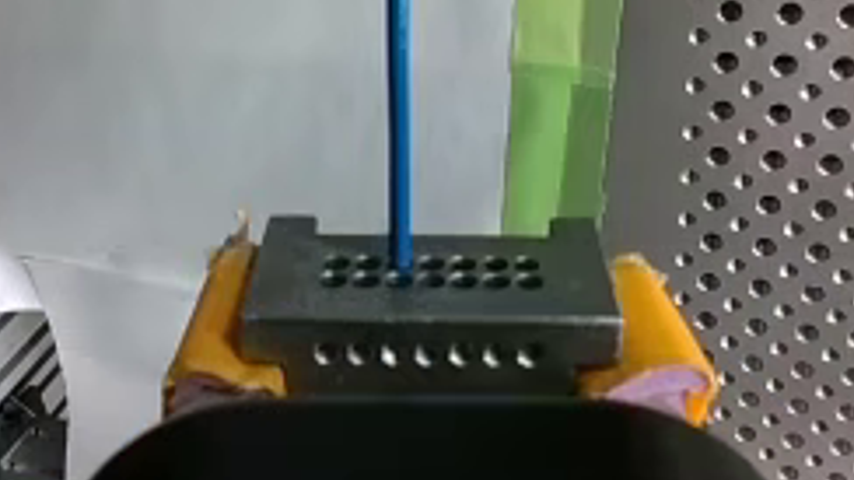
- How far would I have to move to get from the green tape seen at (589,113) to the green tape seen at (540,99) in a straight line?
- 0.020 m.
